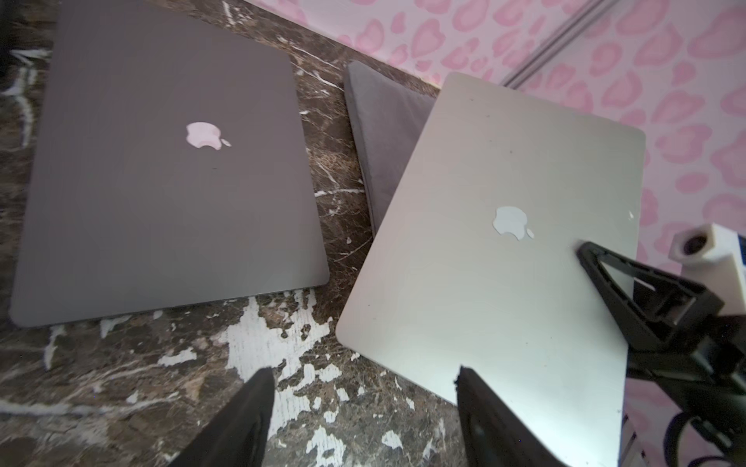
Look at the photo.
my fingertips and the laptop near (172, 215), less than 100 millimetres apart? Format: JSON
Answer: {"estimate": false}
